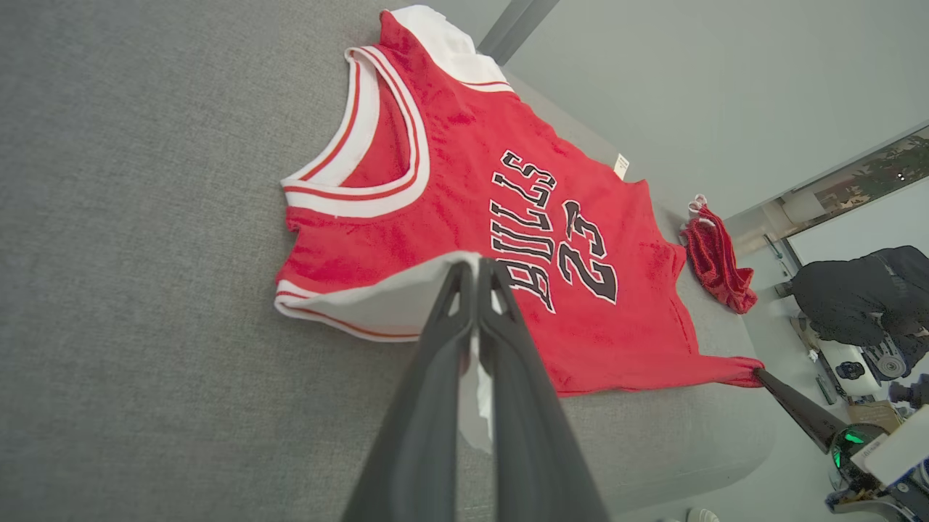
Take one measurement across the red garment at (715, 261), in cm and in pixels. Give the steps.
Physical span ≈ 6.1 cm
Opposite edges: (696, 274), (733, 251)
Span in pixels = sqrt((733 - 696)^2 + (274 - 251)^2) = 44 px
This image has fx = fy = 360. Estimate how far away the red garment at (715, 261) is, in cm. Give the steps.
Distance = focal length * physical span / span in pixels = 360 * 6.1 / 44 = 49.9 cm
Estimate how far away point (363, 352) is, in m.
0.196
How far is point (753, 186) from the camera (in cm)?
115.0
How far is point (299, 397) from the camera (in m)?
0.173
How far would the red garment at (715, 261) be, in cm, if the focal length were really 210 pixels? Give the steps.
Distance = focal length * physical span / span in pixels = 210 * 6.1 / 44 = 29.1 cm
